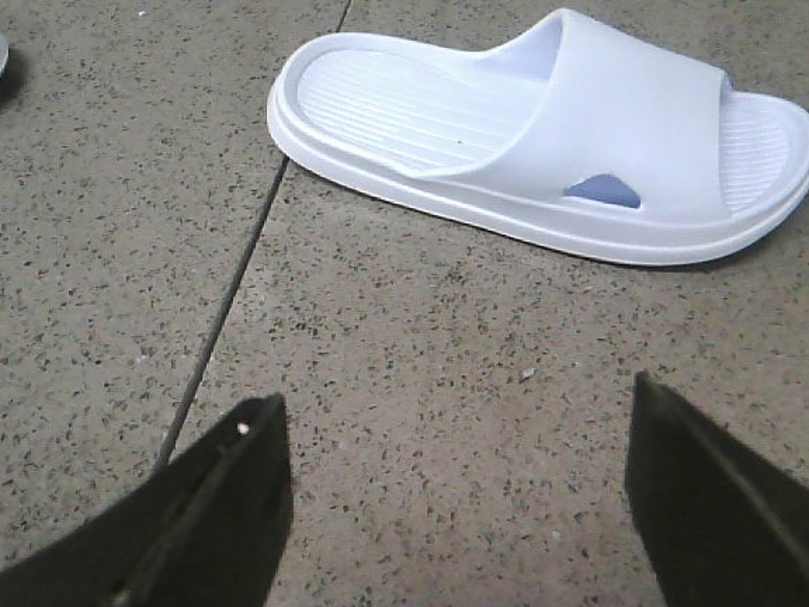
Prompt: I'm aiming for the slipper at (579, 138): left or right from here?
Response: It's right for the slipper at (579, 138).

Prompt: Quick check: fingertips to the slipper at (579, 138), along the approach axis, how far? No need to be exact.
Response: 7 inches more.

